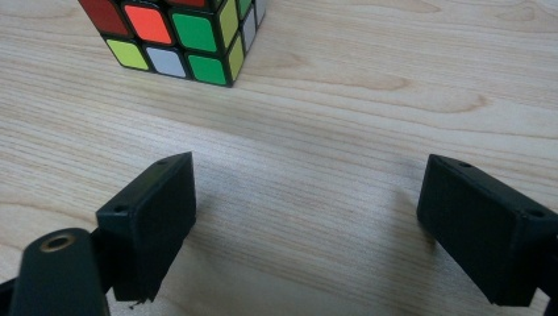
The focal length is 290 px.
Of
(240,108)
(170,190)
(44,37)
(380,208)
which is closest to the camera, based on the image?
(170,190)

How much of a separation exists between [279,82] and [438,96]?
2.77 inches

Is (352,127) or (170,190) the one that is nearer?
(170,190)

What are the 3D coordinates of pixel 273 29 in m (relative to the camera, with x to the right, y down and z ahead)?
(-0.002, -0.066, 0.145)

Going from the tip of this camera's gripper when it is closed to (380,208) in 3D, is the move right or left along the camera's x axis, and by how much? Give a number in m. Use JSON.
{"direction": "right", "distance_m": 0.028}

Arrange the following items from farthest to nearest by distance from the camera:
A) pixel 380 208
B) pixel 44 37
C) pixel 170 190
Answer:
1. pixel 44 37
2. pixel 380 208
3. pixel 170 190

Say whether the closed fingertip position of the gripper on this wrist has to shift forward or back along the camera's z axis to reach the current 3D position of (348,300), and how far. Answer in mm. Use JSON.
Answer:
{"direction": "back", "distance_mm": 25}

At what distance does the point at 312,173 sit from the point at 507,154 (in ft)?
0.253

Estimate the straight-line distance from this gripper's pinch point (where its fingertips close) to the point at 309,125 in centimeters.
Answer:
2.3

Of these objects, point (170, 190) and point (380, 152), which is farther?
point (380, 152)

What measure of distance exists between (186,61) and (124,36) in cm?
2.6

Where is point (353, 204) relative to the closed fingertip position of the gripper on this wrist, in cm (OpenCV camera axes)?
(1.8, 0.8, -1.0)

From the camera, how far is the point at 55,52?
5.50 inches

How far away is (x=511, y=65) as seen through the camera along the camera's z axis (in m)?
0.133

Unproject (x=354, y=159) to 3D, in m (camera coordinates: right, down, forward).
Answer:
(0.030, 0.000, 0.111)

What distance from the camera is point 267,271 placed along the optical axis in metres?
0.092

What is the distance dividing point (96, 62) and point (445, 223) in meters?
0.159

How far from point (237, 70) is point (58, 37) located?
0.322ft

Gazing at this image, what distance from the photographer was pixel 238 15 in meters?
0.114

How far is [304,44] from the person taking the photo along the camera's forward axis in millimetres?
140

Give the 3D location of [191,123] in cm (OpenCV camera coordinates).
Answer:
(-3.6, -1.5, 11.9)

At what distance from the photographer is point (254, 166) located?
0.360 feet

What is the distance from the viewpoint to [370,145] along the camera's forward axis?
0.373 feet

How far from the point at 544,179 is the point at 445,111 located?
0.042 m

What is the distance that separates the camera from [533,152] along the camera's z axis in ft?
0.365

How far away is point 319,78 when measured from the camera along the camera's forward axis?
13.0 cm

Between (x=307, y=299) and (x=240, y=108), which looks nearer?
(x=307, y=299)
